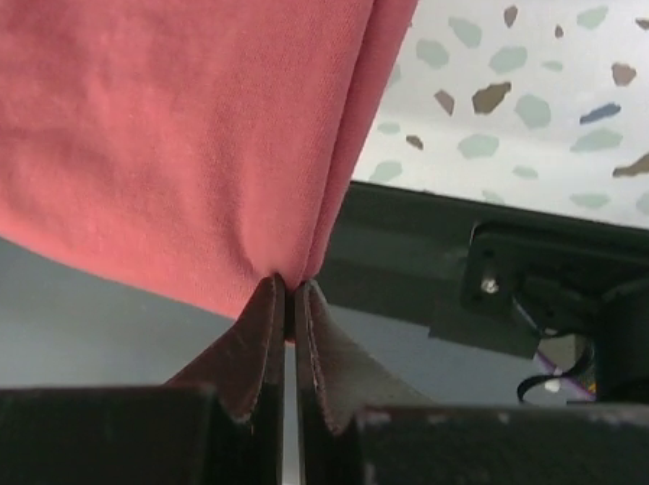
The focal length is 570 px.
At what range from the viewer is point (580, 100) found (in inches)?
9.66

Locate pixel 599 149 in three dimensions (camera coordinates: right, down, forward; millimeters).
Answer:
(124, -42, 260)

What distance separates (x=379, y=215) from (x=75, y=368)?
1.542 ft

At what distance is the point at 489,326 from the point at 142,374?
0.38 m

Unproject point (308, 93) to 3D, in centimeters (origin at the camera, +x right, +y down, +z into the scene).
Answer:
(-0.5, -4.2, 15.9)

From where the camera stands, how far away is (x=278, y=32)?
17.1 centimetres

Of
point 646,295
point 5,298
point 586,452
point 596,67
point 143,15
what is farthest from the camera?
point 5,298

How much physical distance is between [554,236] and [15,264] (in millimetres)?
449

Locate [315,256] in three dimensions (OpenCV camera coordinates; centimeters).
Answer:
(-0.2, 0.4, 15.3)

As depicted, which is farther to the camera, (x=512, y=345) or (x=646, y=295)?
(x=512, y=345)

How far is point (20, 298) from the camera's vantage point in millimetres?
552

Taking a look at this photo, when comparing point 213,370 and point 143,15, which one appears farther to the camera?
point 143,15

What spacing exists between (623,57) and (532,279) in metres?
0.13

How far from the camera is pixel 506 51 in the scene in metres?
0.24

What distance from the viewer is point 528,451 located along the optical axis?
0.03 metres

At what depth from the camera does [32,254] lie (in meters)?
0.48

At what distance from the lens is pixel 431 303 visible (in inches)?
14.51

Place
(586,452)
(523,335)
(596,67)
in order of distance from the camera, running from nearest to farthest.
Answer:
(586,452) → (596,67) → (523,335)

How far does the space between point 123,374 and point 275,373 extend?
0.57 m

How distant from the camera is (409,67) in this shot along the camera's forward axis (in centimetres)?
25.6

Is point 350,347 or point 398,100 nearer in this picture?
point 350,347

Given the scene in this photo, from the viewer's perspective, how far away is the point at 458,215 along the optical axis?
312 millimetres

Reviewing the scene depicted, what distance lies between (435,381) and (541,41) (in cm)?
27.3
